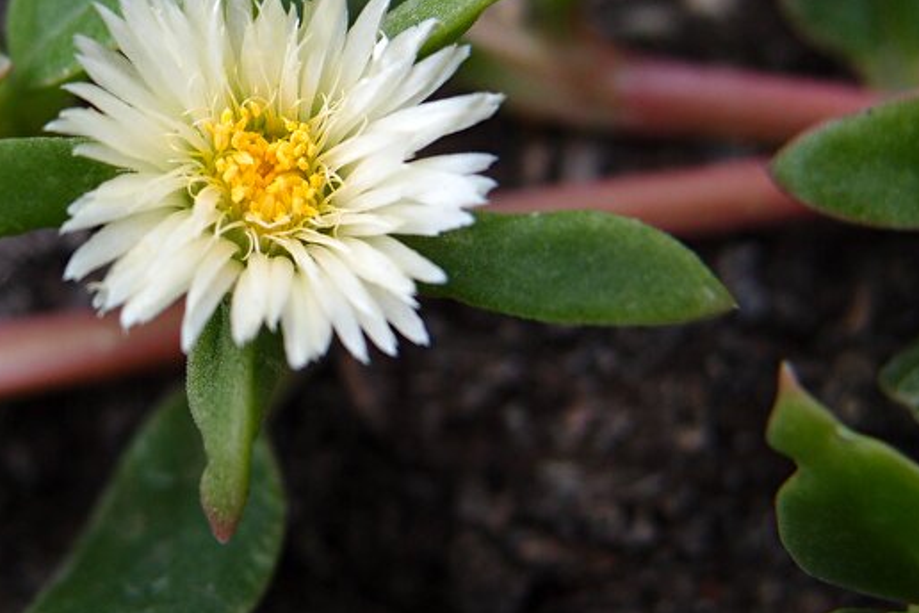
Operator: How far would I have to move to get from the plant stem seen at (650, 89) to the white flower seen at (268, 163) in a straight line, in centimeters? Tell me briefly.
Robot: 2.3 cm
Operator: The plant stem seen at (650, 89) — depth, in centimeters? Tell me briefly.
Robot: Approximately 9.1 cm.
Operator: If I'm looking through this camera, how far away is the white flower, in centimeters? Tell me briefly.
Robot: 7.4 cm from the camera.
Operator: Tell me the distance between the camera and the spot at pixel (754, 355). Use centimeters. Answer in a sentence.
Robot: It's 9.0 cm away.
